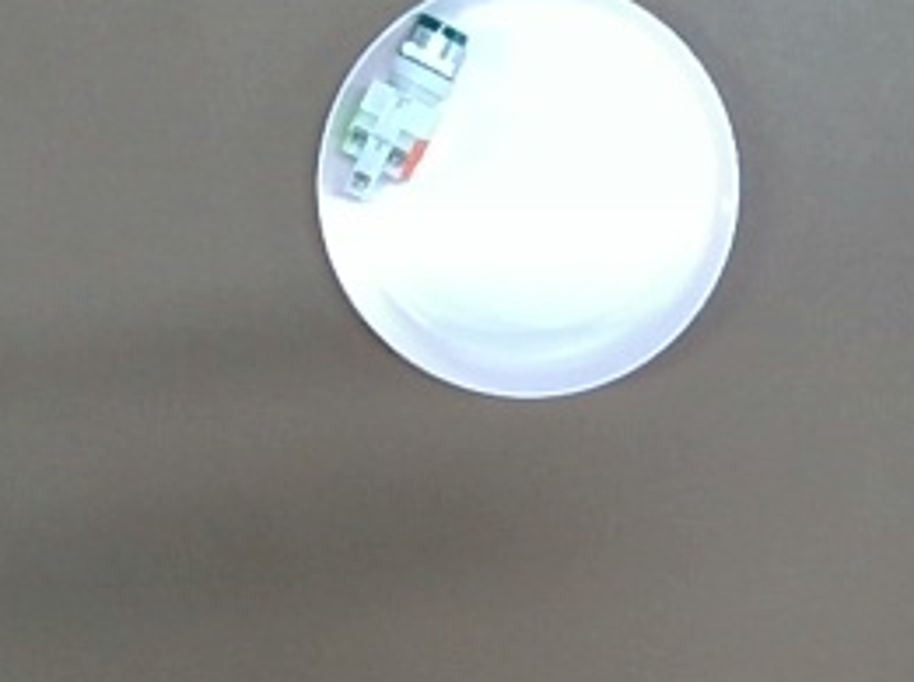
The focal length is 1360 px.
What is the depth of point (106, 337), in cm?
62.2
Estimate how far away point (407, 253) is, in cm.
60.8
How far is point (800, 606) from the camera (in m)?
0.630
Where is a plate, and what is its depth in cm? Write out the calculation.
Position in the image: (555, 239)
Edges: (316, 187), (737, 187)
Apparent span = 737 − 316 = 421 px
True span ≈ 18.4 cm
Depth = focal length × true span / apparent span = 1360 × 18.4 / 421 = 59.4 cm
